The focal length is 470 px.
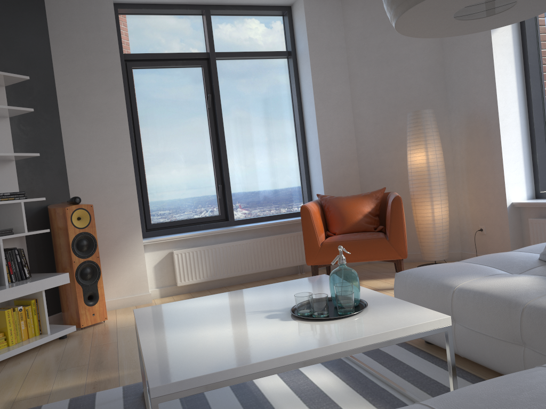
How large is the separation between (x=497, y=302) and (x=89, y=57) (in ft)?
13.0

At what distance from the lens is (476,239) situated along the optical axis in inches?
183

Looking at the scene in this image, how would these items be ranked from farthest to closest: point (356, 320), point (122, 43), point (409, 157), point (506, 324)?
point (122, 43) > point (409, 157) > point (506, 324) > point (356, 320)

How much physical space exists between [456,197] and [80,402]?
3.93 meters

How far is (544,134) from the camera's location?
170 inches

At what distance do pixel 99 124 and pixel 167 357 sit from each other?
3282 millimetres

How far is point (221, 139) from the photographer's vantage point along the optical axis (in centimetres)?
513

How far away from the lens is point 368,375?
2.34 meters

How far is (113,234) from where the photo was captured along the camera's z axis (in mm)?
4449

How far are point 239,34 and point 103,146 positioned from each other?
2.04m

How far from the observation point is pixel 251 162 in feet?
17.6

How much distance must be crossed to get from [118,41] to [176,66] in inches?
24.7

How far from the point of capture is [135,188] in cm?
451

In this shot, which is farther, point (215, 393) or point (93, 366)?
point (93, 366)

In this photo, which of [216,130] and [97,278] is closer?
[97,278]

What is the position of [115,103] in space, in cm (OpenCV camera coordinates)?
(-148, -95, 445)

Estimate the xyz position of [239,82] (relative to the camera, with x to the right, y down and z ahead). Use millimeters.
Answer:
(-375, -1370, 5318)

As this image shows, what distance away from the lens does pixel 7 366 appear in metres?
3.14

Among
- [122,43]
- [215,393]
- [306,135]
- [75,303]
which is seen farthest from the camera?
[306,135]

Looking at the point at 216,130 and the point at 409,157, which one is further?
the point at 216,130

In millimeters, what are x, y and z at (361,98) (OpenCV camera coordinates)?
(976, -1164, 5201)

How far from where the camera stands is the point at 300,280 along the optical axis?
2680 millimetres

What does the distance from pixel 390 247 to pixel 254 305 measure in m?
2.06
